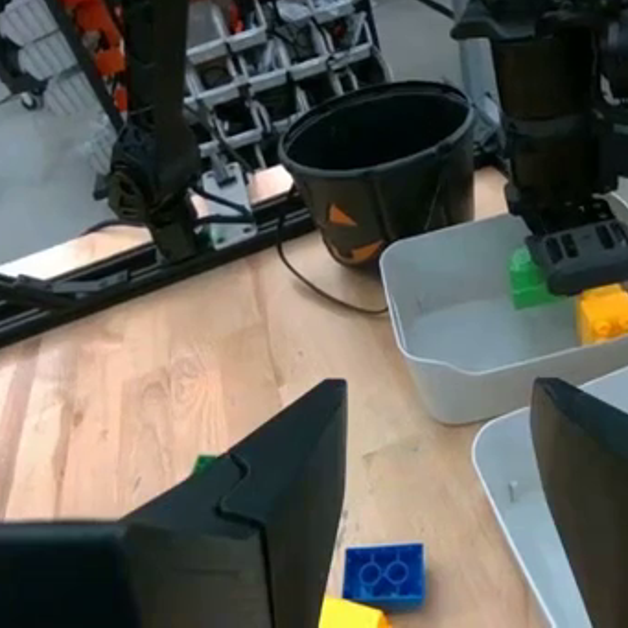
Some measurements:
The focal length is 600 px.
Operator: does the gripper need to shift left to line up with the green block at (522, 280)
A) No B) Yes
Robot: A
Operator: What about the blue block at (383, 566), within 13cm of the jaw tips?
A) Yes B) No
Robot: B
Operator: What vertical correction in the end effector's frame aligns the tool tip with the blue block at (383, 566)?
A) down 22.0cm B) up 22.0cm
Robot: A
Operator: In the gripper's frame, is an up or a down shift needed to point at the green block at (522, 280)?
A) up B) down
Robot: B
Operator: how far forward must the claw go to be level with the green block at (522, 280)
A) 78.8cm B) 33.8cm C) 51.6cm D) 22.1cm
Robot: B
